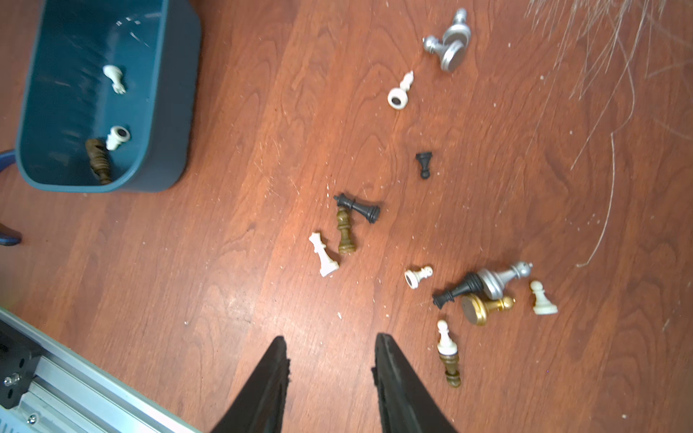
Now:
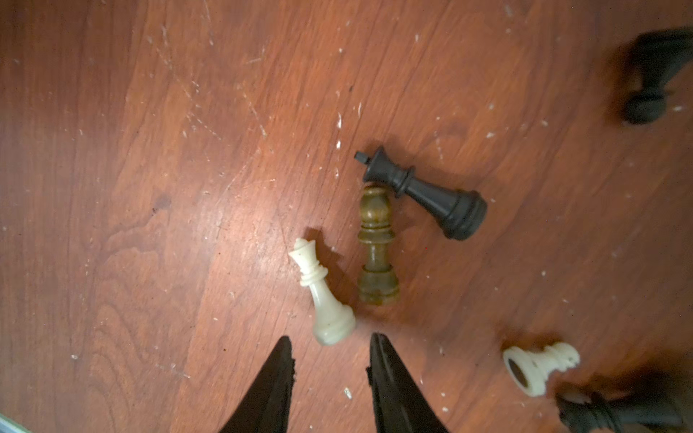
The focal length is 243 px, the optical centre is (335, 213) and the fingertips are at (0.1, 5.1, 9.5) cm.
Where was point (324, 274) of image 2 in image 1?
[324, 247]
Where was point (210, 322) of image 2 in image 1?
[269, 285]
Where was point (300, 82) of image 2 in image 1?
[312, 174]
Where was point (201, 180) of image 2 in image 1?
[271, 215]
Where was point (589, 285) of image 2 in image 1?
[431, 240]
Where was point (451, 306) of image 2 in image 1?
[380, 258]
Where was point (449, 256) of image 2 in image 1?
[375, 234]
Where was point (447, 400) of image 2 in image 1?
[387, 310]
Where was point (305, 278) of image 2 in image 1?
[316, 249]
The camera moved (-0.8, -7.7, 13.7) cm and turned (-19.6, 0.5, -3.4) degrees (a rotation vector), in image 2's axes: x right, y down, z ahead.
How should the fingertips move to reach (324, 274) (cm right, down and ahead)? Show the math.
Same point in image 1: (324, 247)
Lens distortion: small
Corrected for the turn = (324, 247) rotated by (19.6, -0.5, 3.4) degrees = (322, 162)
Parallax in y = 162 - 274 = -112 px
Pixels from centre = 162 - 213 = -51 px
Depth = (focal length × move down - pixels from centre × move ahead) / parallax = (243 × (-7.7) - (-51) × 13.7) / (-112) = (-1871.1 - (-698.7)) / (-112) = -1172.4 / (-112) = 10.5 cm
Right of the camera = (x - centre x) × depth / focal length = (324 - 335) × 10.5 / 243 = -0.5 cm
Down from the camera = (y - centre y) × depth / focal length = (274 - 213) × 10.5 / 243 = 2.6 cm
From the fingertips = (right, down, depth) - fingertips = (-0.5, 2.6, 10.5) - (0.1, 5.1, 9.5) = (-0.6, -2.5, 1.0) cm
Between the fingers? no
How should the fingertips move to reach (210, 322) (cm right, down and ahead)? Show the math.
Same point in image 1: (269, 285)
Lens distortion: small
Corrected for the turn = (269, 285) rotated by (19.6, -0.5, 3.4) degrees = (268, 196)
Parallax in y = 196 - 322 = -126 px
Pixels from centre = 196 - 213 = -17 px
Depth = (focal length × move down - pixels from centre × move ahead) / parallax = (243 × (-7.7) - (-17) × 13.7) / (-126) = (-1871.1 - (-232.9)) / (-126) = -1638.2 / (-126) = 13.0 cm
Right of the camera ≈ -6.7 cm
Down from the camera ≈ 5.5 cm
From the fingertips = (right, down, depth) - fingertips = (-6.7, 5.5, 13.0) - (0.1, 5.1, 9.5) = (-6.8, 0.4, 3.5) cm
Between the fingers? no
